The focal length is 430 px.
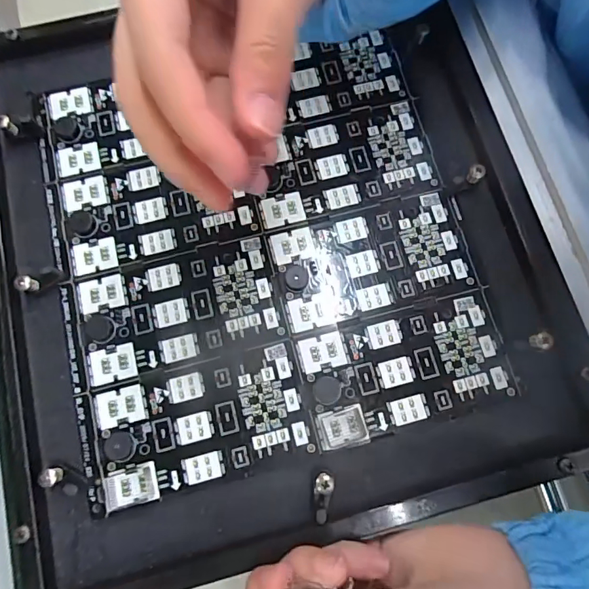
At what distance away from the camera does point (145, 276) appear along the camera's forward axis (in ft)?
0.72

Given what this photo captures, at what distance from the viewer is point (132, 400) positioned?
20.7 cm

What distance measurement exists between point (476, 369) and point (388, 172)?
0.366 feet

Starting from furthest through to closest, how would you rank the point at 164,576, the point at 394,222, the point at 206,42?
the point at 394,222, the point at 164,576, the point at 206,42

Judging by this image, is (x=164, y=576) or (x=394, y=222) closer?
(x=164, y=576)

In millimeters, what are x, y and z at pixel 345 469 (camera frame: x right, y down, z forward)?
(24, 80, 198)

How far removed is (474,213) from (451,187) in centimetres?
1.9

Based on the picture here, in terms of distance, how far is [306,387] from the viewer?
0.679 feet

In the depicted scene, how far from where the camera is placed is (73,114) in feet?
0.79

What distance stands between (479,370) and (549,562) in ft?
0.27

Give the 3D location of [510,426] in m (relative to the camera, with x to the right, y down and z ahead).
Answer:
(0.102, 0.063, 0.202)

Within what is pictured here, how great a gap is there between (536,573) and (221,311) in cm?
16.2

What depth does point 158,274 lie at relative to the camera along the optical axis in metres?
0.22

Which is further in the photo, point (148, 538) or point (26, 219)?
point (26, 219)

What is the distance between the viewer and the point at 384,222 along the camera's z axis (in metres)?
0.23

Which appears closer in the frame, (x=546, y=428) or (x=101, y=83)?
(x=546, y=428)

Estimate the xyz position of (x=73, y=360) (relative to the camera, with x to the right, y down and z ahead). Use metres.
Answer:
(-0.107, 0.032, 0.212)

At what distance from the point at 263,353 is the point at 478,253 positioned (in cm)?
12.2

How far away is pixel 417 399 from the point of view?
20.6 cm

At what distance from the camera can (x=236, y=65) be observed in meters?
0.13

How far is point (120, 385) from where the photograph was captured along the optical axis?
208mm

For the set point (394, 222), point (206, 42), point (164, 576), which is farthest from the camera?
point (394, 222)

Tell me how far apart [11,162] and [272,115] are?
183 millimetres
